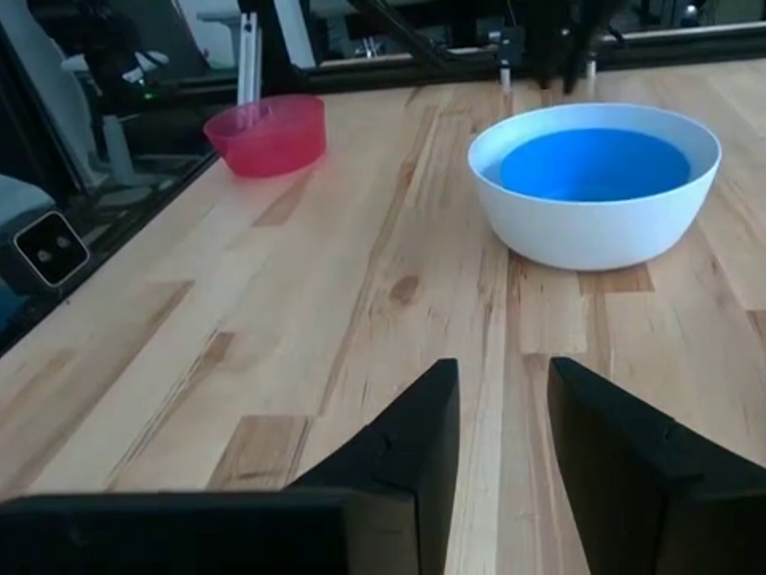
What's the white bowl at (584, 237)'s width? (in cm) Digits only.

13.5

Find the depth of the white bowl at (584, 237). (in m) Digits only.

0.298

